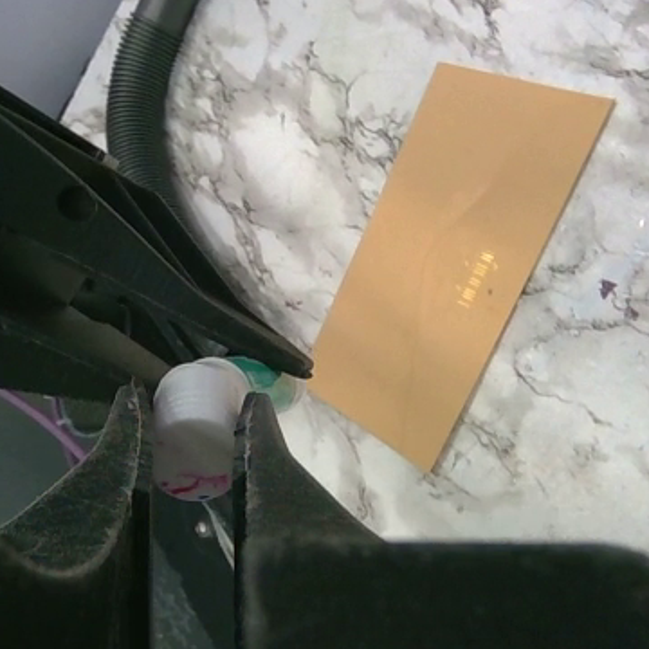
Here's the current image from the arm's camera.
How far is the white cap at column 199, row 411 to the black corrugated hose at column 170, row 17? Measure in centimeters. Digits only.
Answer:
51.2
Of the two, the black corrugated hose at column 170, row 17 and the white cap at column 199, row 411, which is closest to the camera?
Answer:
white cap
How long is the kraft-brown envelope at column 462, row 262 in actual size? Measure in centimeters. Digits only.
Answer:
22.0
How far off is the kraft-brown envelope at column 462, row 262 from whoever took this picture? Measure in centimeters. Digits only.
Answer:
40.1
